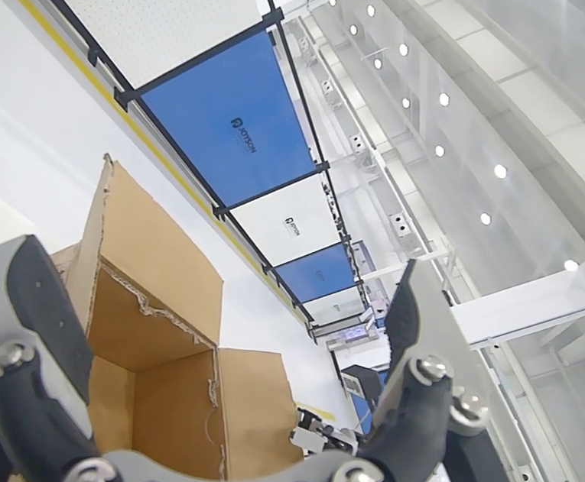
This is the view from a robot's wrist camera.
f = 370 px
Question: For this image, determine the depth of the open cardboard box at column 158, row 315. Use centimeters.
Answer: around 45 centimetres

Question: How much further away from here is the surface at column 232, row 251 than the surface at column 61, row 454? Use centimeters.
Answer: around 338 centimetres

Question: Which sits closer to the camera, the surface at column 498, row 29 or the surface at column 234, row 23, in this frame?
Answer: the surface at column 234, row 23

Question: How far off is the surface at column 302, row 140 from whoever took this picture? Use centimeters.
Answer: around 298 centimetres

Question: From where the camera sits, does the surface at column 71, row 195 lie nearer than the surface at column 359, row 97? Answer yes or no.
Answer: yes

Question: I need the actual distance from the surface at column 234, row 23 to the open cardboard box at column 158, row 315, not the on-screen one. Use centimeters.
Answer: around 214 centimetres

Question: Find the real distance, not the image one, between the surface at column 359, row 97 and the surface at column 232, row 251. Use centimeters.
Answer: around 576 centimetres

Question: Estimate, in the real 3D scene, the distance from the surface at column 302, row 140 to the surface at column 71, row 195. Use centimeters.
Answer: around 192 centimetres

